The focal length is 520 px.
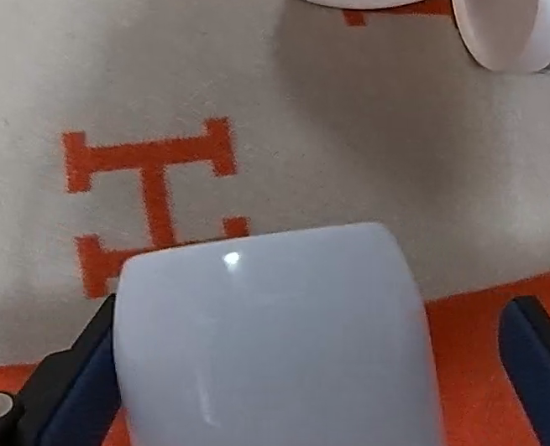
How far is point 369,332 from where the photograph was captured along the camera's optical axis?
87 millimetres

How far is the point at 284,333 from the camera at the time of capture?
8.4 centimetres

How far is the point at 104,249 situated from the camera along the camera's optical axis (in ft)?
0.42

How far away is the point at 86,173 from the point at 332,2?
8.6 centimetres

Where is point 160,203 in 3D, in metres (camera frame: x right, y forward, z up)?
(-0.030, 0.132, 0.005)

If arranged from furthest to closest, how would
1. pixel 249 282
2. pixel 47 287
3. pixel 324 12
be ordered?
pixel 324 12 > pixel 47 287 > pixel 249 282

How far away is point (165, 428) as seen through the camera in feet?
0.27

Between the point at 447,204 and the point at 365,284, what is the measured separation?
70 millimetres

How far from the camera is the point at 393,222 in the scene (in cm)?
14.4

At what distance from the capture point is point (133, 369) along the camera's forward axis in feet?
0.29

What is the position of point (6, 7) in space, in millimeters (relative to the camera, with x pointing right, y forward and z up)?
(-80, 126, 60)

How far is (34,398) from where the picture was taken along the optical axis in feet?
0.26

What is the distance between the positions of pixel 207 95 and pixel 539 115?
0.11 m

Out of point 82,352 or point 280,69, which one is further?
point 280,69

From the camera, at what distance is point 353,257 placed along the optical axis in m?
0.09

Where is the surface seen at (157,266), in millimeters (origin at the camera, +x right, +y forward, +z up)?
(-20, 88, -8)

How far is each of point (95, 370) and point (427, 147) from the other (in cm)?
11.0

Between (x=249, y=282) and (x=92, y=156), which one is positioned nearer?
(x=249, y=282)

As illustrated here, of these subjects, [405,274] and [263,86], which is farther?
[263,86]

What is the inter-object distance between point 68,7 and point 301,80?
0.07m

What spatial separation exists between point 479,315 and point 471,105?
0.07 meters

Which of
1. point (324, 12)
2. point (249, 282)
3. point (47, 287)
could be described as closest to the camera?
point (249, 282)

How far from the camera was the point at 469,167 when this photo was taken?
15.1cm
